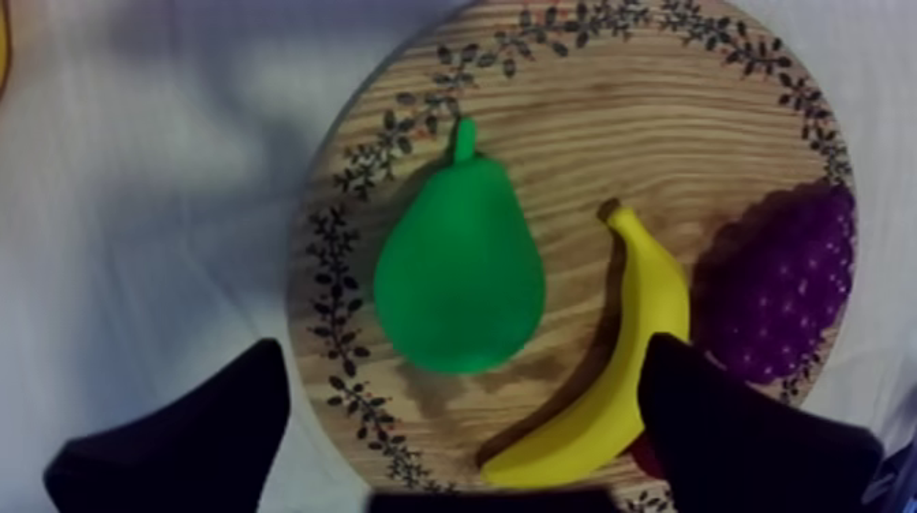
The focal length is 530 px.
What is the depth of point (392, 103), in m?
0.213
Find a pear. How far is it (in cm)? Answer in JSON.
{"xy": [460, 269], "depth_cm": 19.8}
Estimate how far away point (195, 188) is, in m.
0.223
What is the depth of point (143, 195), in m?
0.220
